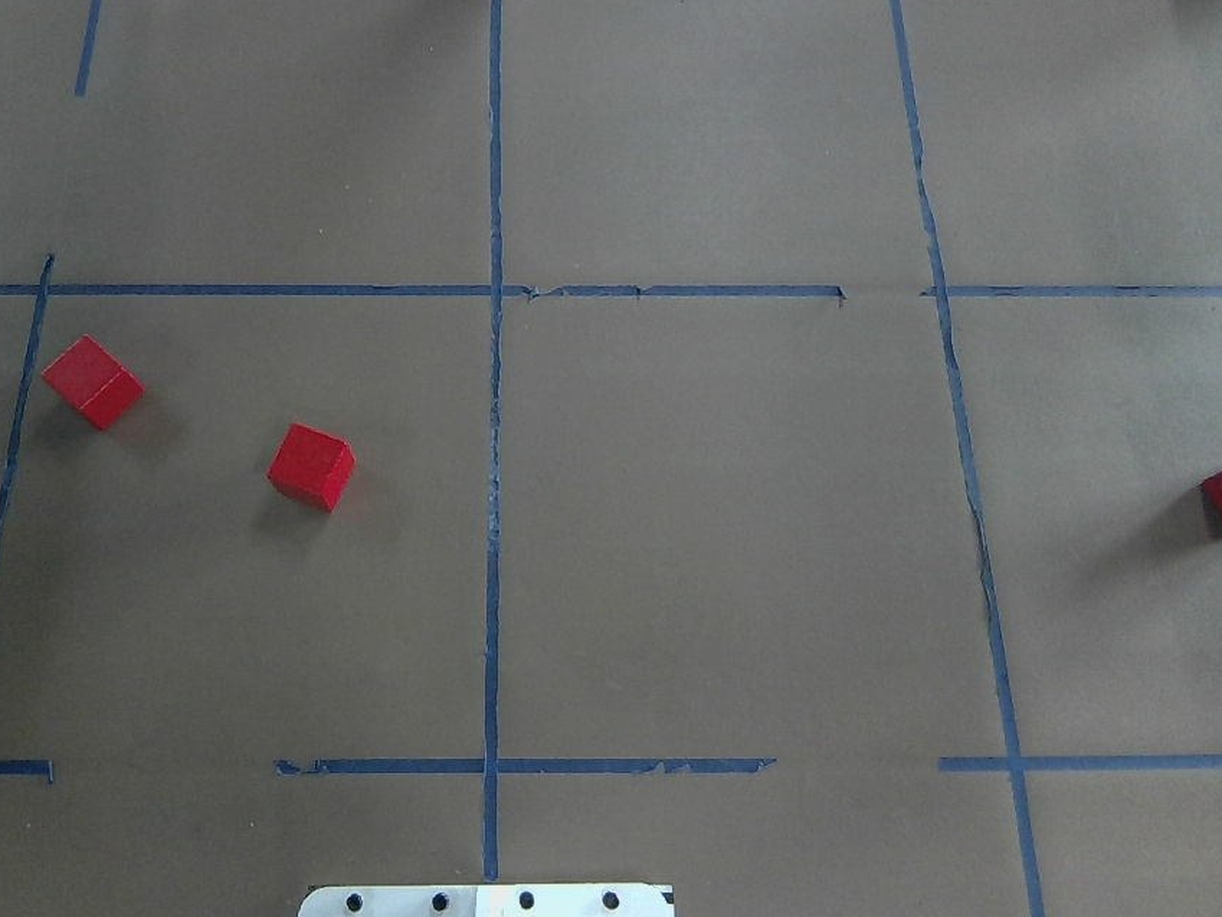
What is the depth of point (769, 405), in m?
0.860
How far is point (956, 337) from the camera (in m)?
0.888
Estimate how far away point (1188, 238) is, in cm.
92.4
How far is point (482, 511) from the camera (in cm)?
82.4
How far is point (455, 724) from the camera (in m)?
0.766
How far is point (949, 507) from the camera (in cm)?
82.8
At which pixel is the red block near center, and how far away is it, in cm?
(311, 465), 78.6 cm
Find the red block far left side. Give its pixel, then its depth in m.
(104, 390), 0.816 m
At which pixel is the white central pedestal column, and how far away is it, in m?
(364, 906), 0.709 m
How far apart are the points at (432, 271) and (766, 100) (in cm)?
37.0
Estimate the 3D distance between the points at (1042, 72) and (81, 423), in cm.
95.3
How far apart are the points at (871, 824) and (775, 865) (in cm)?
7.9
